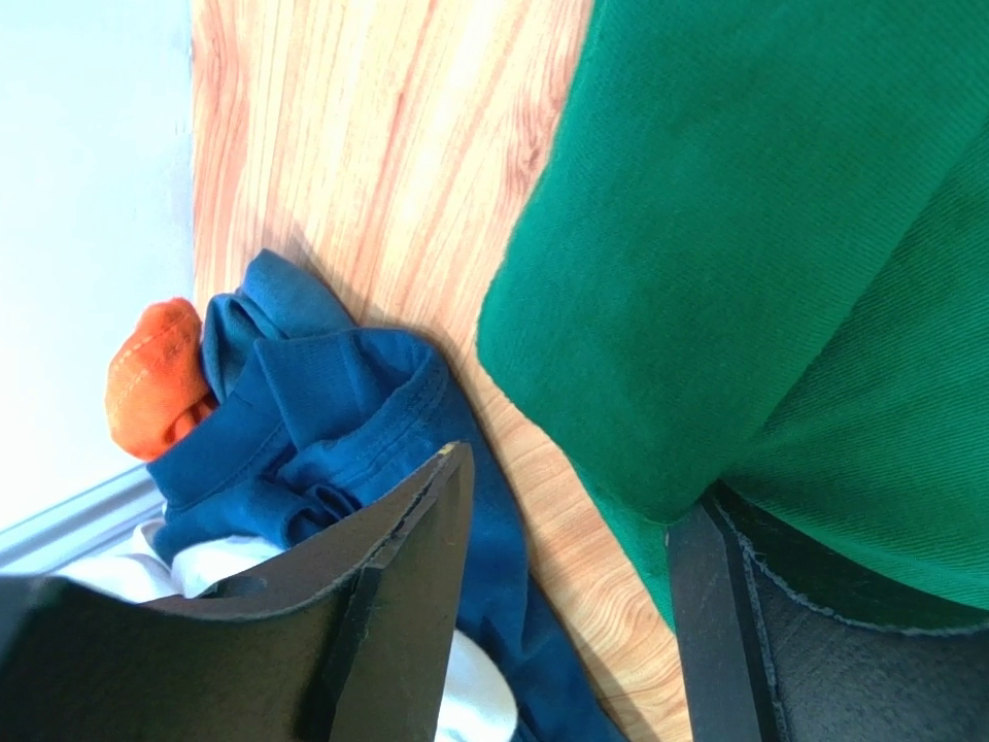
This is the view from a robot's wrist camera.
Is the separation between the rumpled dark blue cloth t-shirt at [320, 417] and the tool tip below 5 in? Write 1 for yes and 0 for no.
1
